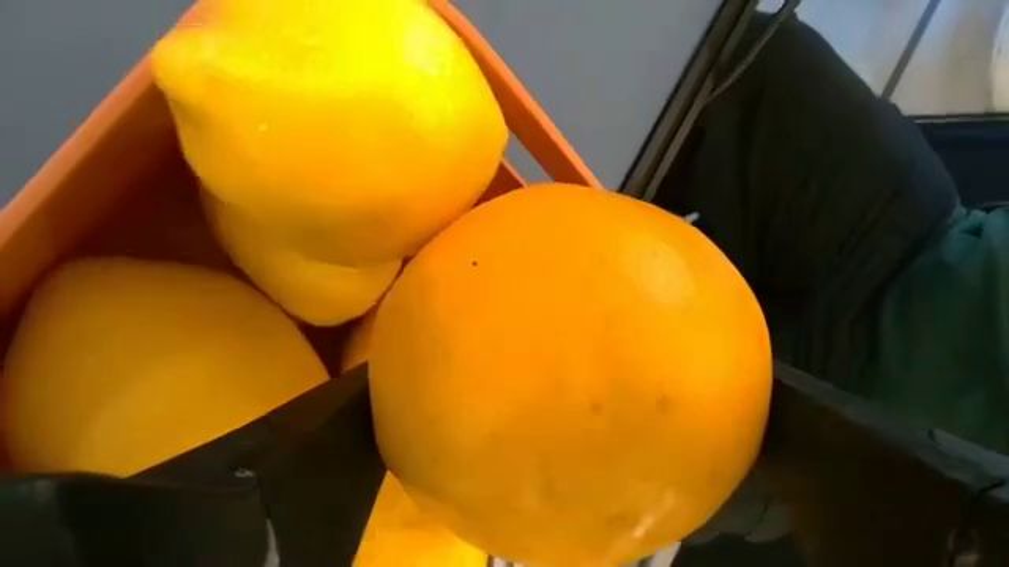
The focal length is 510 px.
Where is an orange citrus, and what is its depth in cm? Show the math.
Position in the image: (569, 370)
Endpoints: (430, 243), (713, 513)
Apparent span = sqrt((713 - 430)^2 + (513 - 243)^2) = 391 px
Physical span ≈ 5.9 cm
Depth = focal length * physical span / apparent span = 510 * 5.9 / 391 = 7.7 cm
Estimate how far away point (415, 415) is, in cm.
7.5
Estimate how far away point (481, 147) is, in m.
0.10
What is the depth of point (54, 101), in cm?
13.5
